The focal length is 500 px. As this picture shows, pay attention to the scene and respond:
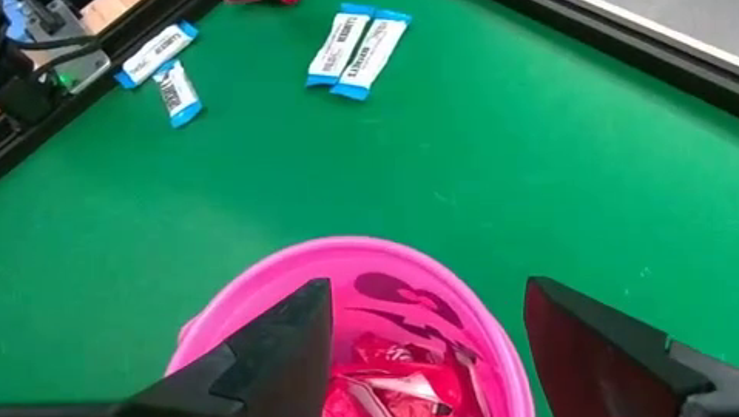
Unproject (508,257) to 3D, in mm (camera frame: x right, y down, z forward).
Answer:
(88, 31, 311)

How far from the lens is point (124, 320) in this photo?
1.251ft

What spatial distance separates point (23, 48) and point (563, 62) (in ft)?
1.81

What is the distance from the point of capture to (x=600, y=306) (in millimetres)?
87

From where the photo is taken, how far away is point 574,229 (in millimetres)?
306

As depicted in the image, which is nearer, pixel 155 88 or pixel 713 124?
pixel 713 124

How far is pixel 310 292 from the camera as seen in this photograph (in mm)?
96

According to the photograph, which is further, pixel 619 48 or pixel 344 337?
pixel 619 48

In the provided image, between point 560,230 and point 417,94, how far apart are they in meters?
0.16

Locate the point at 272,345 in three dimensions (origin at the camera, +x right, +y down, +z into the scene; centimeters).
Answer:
(-1.4, 2.0, 7.3)

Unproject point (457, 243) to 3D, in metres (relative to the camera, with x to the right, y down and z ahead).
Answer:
(0.058, 0.023, 0.327)

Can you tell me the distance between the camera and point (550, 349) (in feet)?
0.30

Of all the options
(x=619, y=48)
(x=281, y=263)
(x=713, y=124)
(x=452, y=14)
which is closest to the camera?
(x=281, y=263)

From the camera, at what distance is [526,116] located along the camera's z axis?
0.36 metres

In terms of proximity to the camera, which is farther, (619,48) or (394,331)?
(619,48)

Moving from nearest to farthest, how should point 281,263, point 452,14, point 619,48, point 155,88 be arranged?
point 281,263
point 619,48
point 452,14
point 155,88

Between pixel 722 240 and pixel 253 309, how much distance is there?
26.0 cm

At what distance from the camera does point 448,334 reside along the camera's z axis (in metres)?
0.25

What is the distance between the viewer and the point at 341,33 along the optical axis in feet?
1.48

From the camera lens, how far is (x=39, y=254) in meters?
0.44

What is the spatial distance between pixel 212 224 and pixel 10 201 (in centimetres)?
24.0

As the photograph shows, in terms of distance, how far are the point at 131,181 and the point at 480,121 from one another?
1.014 ft

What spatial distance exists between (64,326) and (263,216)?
17.8 centimetres
